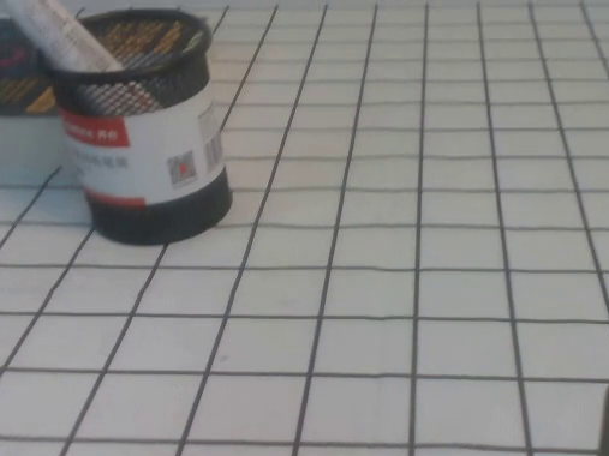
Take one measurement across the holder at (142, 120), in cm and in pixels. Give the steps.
True span ~ 7.7 cm
Edge pixels: (66, 137), (214, 117)
Apparent span = sqrt((214 - 66)**2 + (137 - 117)**2) = 149 px
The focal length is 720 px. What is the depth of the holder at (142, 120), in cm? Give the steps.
Depth = focal length * true span / apparent span = 720 * 7.7 / 149 = 37.2 cm
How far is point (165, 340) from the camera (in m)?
0.36
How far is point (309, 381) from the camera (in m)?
0.33
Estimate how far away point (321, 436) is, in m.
0.31
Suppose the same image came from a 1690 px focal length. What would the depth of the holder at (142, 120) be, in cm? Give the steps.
Depth = focal length * true span / apparent span = 1690 * 7.7 / 149 = 87.3 cm
